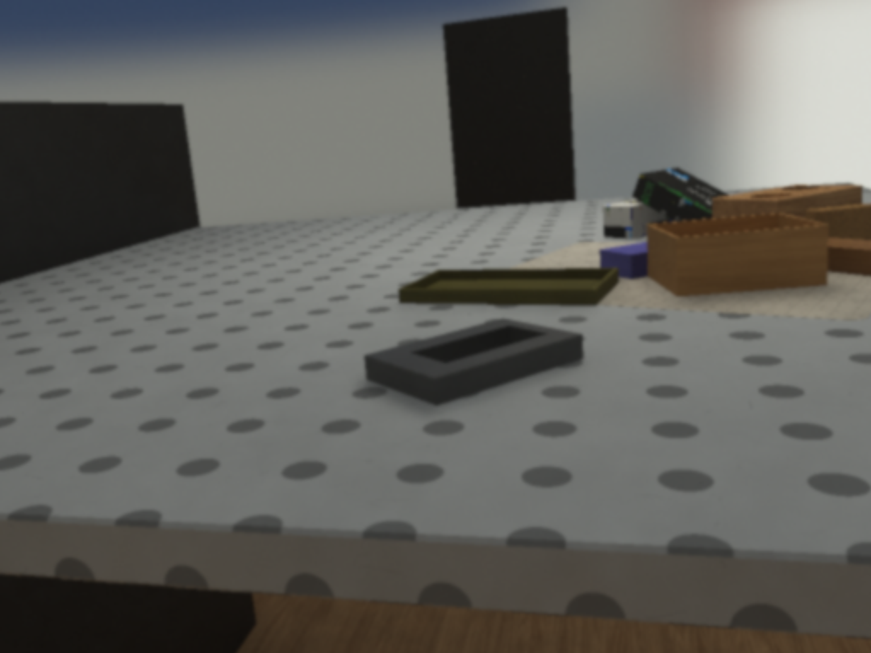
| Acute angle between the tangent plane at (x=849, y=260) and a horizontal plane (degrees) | 90 |
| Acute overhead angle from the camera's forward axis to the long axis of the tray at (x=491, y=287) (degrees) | 66 |
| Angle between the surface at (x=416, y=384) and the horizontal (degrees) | 90 |
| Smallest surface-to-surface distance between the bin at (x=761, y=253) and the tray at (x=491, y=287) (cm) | 2.8 |
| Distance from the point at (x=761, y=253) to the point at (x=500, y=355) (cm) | 27.7 |
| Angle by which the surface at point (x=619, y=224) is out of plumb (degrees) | 0 |
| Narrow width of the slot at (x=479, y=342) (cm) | 3.5 |
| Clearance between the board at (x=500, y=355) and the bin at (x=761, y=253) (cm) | 16.4 |
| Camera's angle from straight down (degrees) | 76 |
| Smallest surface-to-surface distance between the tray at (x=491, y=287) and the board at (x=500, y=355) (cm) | 10.3 |
